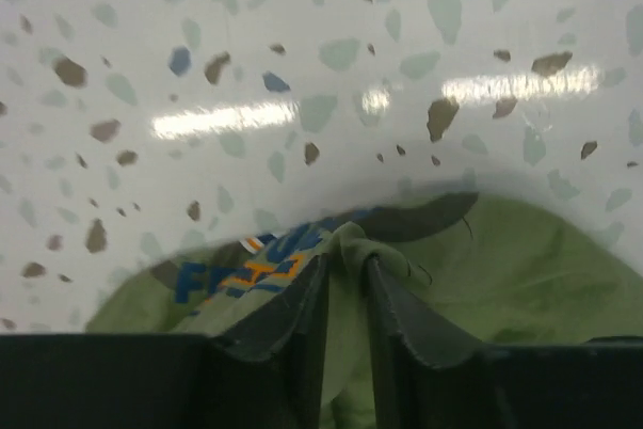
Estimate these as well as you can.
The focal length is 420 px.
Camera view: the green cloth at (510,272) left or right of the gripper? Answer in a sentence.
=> For alignment with the green cloth at (510,272), the direction of travel is right.
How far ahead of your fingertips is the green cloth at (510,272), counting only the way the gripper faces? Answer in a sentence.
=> For the fingertips to be even with the green cloth at (510,272), the arm must advance 3.3 cm.
